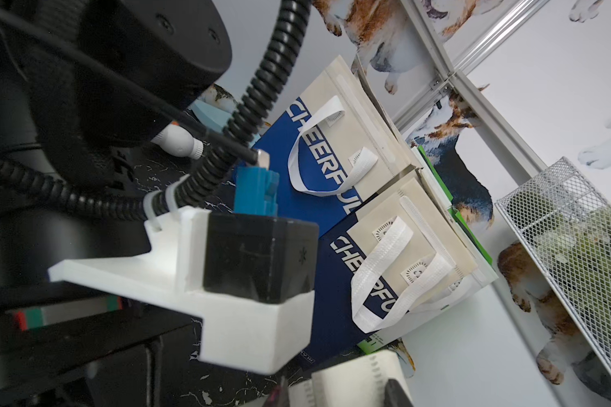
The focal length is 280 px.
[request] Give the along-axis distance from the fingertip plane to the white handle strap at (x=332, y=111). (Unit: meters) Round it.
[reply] 0.37
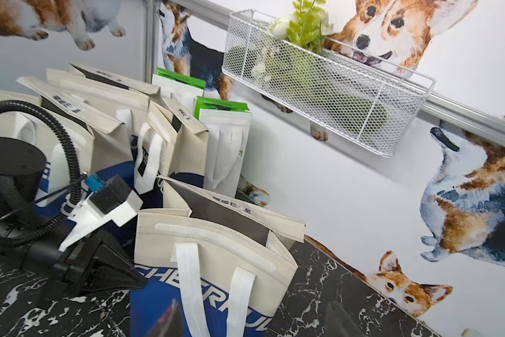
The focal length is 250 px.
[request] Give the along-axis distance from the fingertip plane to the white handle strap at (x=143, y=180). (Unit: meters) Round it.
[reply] 0.33
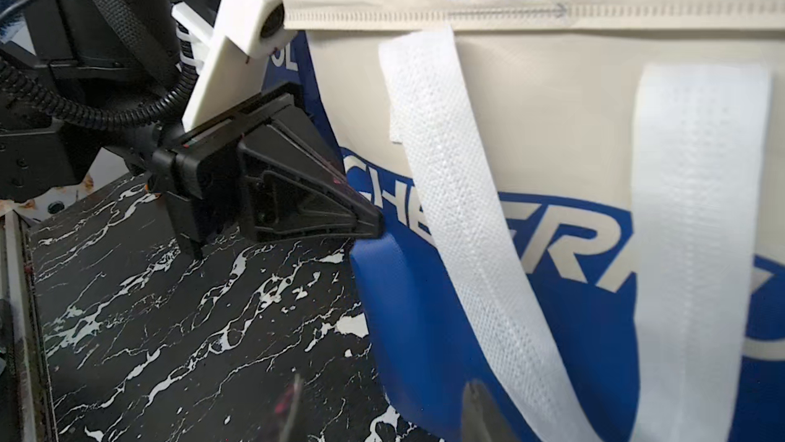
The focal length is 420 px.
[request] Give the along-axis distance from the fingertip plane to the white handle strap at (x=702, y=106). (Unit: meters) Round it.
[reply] 0.02
